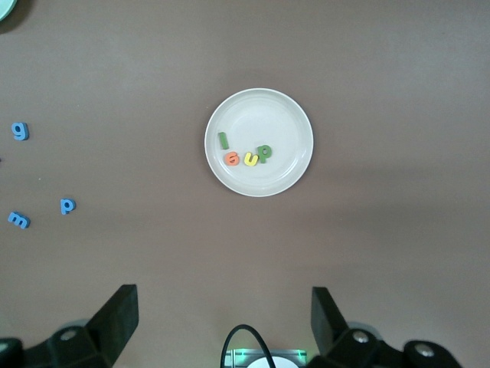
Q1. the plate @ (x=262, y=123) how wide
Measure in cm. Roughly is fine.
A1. Around 20 centimeters, I'd say.

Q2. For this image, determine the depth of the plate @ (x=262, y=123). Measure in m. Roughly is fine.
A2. It's roughly 0.55 meters from the lens.

